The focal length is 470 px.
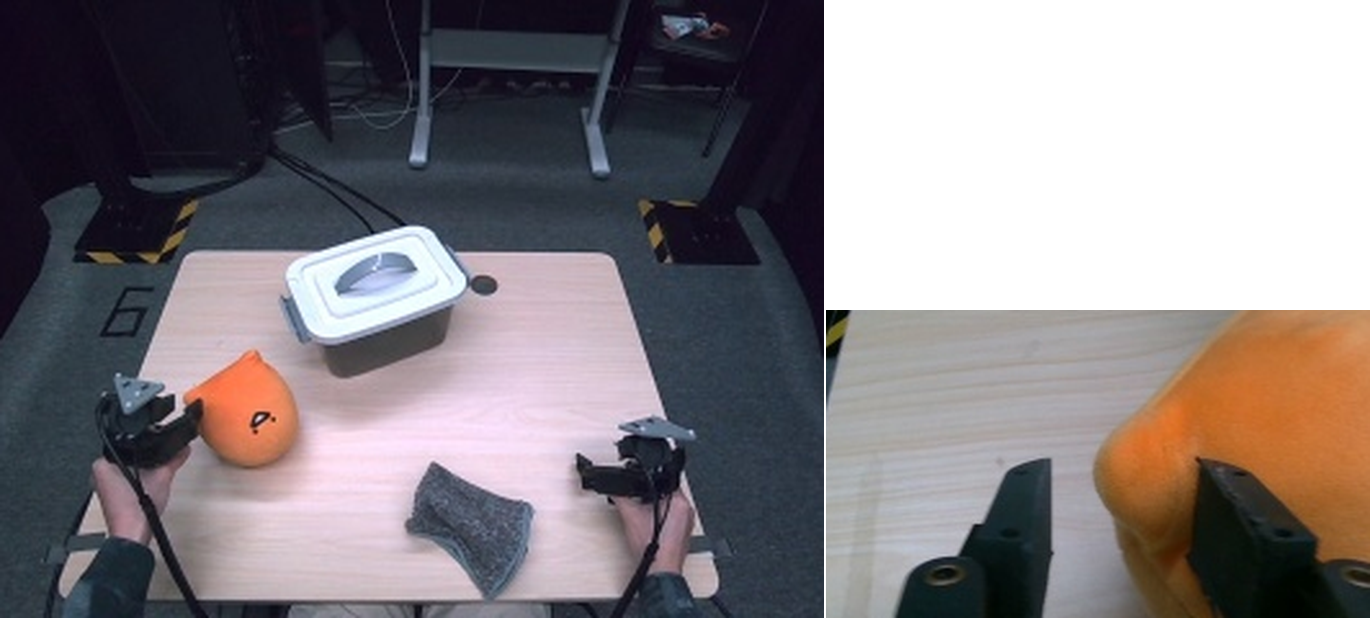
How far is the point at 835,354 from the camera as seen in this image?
127.2cm

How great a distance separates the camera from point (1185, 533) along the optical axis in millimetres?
107

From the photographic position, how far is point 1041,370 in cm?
26.3

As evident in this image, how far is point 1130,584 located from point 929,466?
0.361ft

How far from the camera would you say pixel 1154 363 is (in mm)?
267

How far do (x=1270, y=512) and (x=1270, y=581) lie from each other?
0.49 inches

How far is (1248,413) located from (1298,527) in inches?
1.40

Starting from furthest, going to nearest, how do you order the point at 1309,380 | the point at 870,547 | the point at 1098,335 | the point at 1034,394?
the point at 1098,335 → the point at 1034,394 → the point at 870,547 → the point at 1309,380

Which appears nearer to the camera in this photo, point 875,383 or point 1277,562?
point 1277,562

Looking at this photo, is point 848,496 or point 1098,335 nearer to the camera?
point 848,496

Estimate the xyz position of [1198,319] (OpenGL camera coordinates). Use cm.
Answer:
(6.1, 8.8, -29.2)

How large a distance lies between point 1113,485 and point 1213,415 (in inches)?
1.11

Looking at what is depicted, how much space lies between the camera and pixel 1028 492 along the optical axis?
0.299ft

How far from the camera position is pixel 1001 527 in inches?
3.09

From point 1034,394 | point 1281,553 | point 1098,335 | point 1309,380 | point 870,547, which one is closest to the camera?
point 1281,553

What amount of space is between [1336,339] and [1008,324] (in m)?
0.21

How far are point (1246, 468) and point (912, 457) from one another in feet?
0.57

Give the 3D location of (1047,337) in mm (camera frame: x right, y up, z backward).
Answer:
(-30, 75, -281)

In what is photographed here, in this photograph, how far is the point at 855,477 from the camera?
21.9 centimetres

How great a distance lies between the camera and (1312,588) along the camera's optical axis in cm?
7.1

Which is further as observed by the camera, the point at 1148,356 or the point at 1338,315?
the point at 1148,356

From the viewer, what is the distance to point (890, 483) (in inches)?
8.55

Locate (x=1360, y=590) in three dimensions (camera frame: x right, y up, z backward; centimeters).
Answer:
(3.6, -1.8, -6.6)
